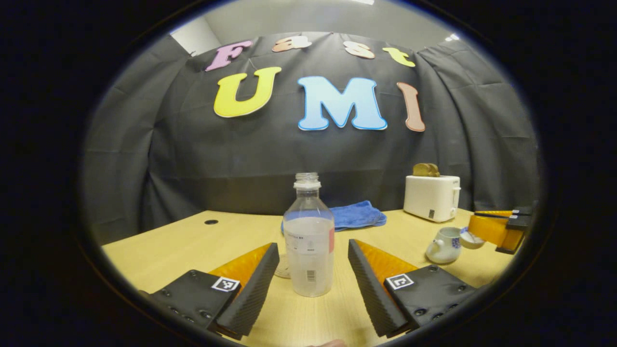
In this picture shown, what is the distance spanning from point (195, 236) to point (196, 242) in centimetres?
4.5

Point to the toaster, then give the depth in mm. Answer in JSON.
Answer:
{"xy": [432, 196], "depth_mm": 397}

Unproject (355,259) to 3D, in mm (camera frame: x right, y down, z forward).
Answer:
(39, 78, 107)

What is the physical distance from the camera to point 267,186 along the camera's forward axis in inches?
24.71

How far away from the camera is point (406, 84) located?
24.01 inches

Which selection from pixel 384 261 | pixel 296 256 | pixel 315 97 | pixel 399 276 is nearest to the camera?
pixel 399 276

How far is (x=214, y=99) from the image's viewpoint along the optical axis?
0.61 meters

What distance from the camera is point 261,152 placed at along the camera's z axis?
614 mm

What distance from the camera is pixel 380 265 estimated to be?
8.6 cm

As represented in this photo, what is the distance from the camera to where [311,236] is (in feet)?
0.52

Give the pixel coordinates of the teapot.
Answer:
[443,246]

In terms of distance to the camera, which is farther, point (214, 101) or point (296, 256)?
point (214, 101)

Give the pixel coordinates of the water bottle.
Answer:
(309,241)

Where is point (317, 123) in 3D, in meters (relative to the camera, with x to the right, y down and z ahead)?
(0.035, -0.247, 0.595)

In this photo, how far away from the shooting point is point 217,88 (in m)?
0.61

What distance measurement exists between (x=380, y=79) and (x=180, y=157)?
46.42 inches

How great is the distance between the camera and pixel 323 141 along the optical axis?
0.60 m

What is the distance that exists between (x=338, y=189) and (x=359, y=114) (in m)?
0.38

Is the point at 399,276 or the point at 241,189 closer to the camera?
the point at 399,276

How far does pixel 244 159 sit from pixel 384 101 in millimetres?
730

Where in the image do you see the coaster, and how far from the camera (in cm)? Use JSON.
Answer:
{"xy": [282, 266], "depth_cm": 26.0}

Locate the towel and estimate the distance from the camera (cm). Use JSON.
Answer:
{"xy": [356, 215], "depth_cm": 51.5}
